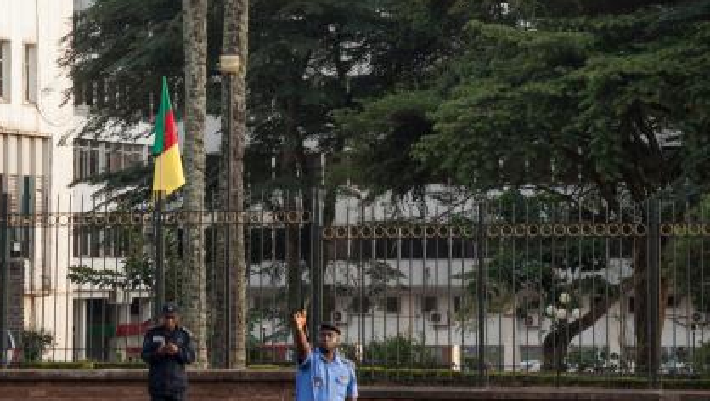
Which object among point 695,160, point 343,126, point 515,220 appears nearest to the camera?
point 515,220

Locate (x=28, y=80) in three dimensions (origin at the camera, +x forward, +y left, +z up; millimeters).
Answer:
(74884, 11335, 4150)

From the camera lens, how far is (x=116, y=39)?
55433mm

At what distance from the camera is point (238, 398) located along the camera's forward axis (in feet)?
87.7

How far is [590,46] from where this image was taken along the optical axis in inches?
1700

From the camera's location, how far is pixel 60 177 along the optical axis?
78.6m

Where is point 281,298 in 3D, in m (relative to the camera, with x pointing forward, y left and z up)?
(38.89, 1.33, -1.75)

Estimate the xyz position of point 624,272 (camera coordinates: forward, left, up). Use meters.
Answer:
(26.32, -3.25, -0.87)

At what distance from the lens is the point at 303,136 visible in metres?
55.1

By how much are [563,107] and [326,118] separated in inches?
491

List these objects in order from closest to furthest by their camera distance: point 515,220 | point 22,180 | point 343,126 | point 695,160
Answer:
point 515,220 → point 695,160 → point 343,126 → point 22,180

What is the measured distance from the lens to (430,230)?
2560 cm

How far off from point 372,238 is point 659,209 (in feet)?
11.2

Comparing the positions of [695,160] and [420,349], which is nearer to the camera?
[420,349]

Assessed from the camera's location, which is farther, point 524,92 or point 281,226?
point 524,92

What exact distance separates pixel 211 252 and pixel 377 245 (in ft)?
63.9

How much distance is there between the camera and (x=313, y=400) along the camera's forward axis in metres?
16.5

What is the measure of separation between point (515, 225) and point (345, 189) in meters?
27.2

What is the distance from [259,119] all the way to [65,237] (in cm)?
2698

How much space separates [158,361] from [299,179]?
3153 centimetres

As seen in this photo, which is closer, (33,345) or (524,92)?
(33,345)

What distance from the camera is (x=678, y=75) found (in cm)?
4045

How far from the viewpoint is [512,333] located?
26868 mm
